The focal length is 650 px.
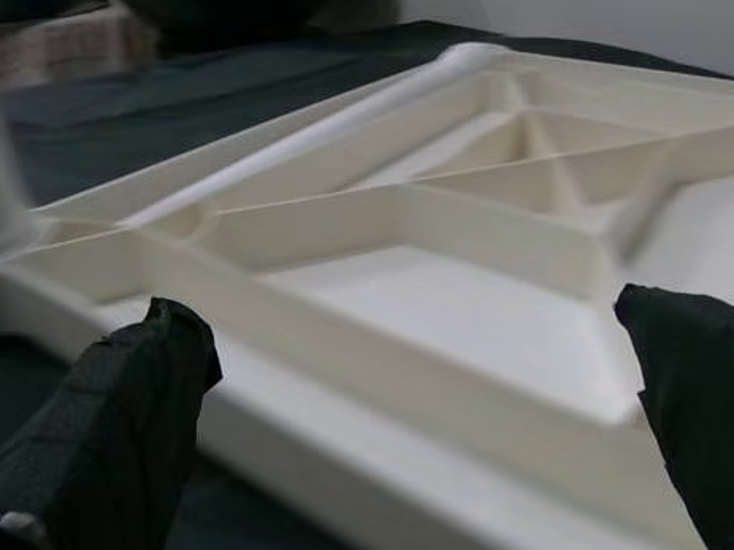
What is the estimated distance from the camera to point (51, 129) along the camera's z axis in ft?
1.656

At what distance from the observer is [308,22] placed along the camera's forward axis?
0.831 m

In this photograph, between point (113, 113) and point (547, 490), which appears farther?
point (113, 113)

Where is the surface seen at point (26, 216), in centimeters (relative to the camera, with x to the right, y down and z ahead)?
(-15.3, -2.6, 29.1)

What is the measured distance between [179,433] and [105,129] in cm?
46.1

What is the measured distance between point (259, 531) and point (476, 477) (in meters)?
0.068

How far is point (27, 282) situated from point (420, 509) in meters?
0.198

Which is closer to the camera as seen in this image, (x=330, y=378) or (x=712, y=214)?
(x=330, y=378)

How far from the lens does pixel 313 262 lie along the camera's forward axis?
1.019 feet

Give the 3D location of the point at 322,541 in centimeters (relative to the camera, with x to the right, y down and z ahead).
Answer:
(-1.3, 7.9, 19.4)

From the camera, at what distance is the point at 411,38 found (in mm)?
755

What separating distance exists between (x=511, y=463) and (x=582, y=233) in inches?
4.97

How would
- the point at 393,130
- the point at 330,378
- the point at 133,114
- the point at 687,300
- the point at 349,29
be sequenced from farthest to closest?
the point at 349,29, the point at 133,114, the point at 393,130, the point at 330,378, the point at 687,300

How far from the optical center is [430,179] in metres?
0.325

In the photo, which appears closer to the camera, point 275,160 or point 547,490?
point 547,490

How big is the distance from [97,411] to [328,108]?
38.3cm

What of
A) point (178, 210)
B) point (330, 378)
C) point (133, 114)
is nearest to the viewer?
point (330, 378)

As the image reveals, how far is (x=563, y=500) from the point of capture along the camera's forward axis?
7.14 inches

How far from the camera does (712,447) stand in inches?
3.13

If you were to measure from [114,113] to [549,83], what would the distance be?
0.353 meters

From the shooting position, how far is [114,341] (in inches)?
3.29

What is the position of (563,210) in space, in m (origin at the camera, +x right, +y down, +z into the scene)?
(0.103, -0.034, 0.334)

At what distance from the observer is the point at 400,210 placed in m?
0.320
